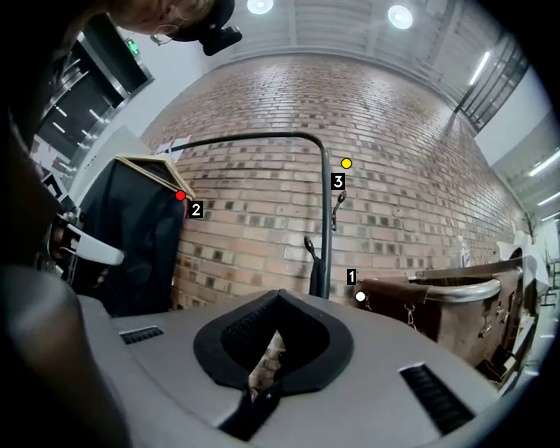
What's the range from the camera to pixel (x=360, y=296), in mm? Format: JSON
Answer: {"result_mm": 458}
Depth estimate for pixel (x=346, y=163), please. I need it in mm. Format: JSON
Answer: {"result_mm": 645}
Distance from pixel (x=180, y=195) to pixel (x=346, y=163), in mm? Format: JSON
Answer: {"result_mm": 921}
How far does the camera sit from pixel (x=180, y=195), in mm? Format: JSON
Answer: {"result_mm": 610}
